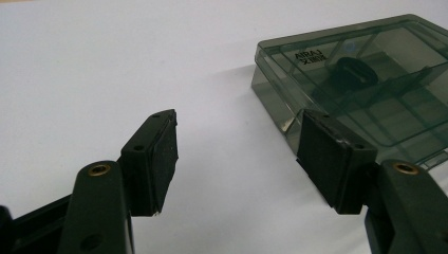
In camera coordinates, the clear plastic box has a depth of 0.234 m.
